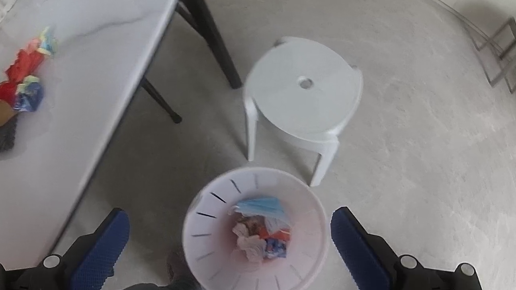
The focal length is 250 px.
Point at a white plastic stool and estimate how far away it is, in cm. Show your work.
Location: (304, 90)
Edges: (244, 82), (343, 130)
Size in pixels = √((343 - 244)² + (130 - 82)²) = 110 px
True size ≈ 26.2 cm
Distance from the camera = focal length · true size / size in pixels = 250 · 26.2 / 110 = 59.5 cm
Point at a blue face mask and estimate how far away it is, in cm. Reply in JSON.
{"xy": [262, 206], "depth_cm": 55.3}
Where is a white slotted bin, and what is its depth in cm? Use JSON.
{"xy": [256, 238], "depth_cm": 57.9}
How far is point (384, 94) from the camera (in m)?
0.944
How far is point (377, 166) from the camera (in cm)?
85.8
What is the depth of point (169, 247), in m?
0.910
